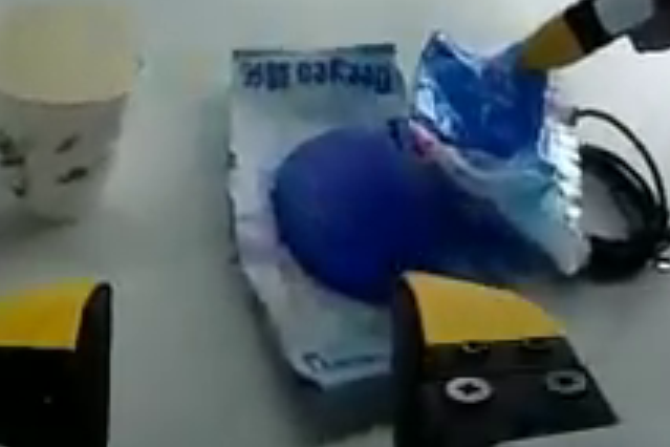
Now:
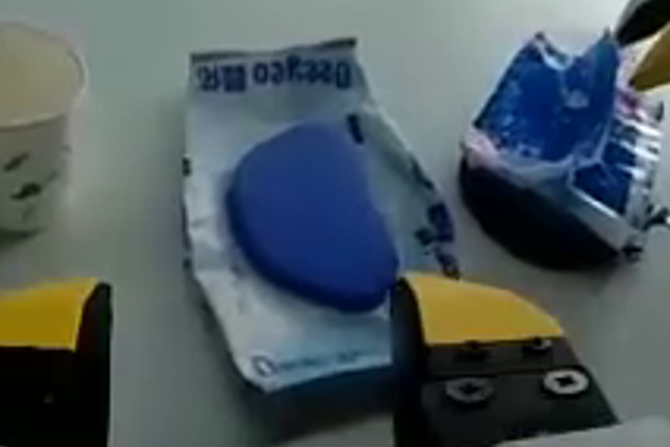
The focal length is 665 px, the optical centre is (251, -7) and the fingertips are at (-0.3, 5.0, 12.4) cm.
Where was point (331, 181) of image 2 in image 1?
[373, 182]
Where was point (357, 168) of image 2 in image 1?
[397, 171]
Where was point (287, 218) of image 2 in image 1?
[332, 217]
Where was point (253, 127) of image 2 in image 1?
[296, 125]
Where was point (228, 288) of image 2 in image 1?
[276, 284]
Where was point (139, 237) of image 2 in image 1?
[183, 230]
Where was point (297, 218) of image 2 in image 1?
[341, 218]
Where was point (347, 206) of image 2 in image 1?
[389, 208]
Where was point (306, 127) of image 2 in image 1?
[348, 129]
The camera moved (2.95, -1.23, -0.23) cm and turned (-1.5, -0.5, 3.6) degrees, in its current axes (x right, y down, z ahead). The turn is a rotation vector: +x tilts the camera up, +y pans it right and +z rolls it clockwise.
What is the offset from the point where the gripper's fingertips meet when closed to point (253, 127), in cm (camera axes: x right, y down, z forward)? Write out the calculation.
Same point in image 1: (296, 125)
Lens distortion: small
With the camera's turn undone = (296, 125) rotated by (1.5, 0.5, -3.6) degrees = (309, 104)
Parallax in x = 309 - 253 = 56 px
Pixels from centre = 309 - 251 = 58 px
Depth = (focal length × move right - pixels from centre × move ahead) / parallax = (665 × 2.95 - 58 × (-0.23)) / 56 = (1961.75 - (-13.34)) / 56 = 1975.09 / 56 = 35.3 cm
Right of the camera = (x - centre x) × depth / focal length = (253 - 251) × 35.3 / 665 = 0.1 cm
Down from the camera = (y - centre y) × depth / focal length = (127 - (-7)) × 35.3 / 665 = 7.1 cm
From the fingertips = (right, down, depth) - fingertips = (0.1, 7.1, 35.3) - (-0.3, 5.0, 12.4) = (0.4, 2.1, 22.9) cm
Would the fingertips close on that exact spot? no
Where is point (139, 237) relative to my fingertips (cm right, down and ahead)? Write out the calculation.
Same point in image 1: (183, 230)
Lens distortion: large, but it has little effect on this depth
With the camera's turn undone = (183, 230) rotated by (1.5, 0.5, -3.6) degrees = (204, 214)
Parallax in x = 204 - 139 = 65 px
Pixels from centre = 204 - 251 = -47 px
Depth = (focal length × move right - pixels from centre × move ahead) / parallax = (665 × 2.95 - (-47) × (-0.23)) / 65 = (1961.75 - 10.81) / 65 = 1950.94 / 65 = 30.0 cm
Right of the camera ≈ -5.4 cm
Down from the camera ≈ 11.7 cm
From the fingertips = (right, down, depth) - fingertips = (-5.4, 11.7, 30.0) - (-0.3, 5.0, 12.4) = (-5.1, 6.7, 17.6) cm
Would the fingertips close on that exact spot? no
